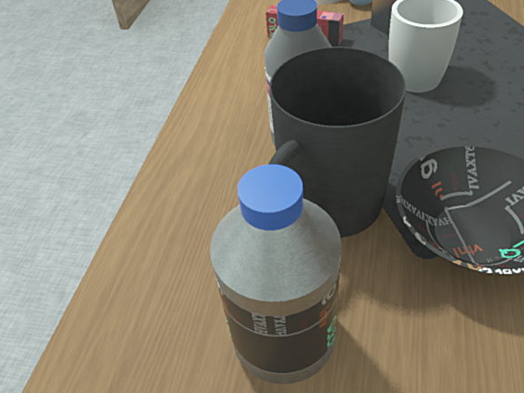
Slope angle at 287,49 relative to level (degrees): 60
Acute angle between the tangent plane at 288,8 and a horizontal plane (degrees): 0
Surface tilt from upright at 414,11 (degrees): 1
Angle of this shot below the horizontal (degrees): 48
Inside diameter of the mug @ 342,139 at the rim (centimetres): 8.6
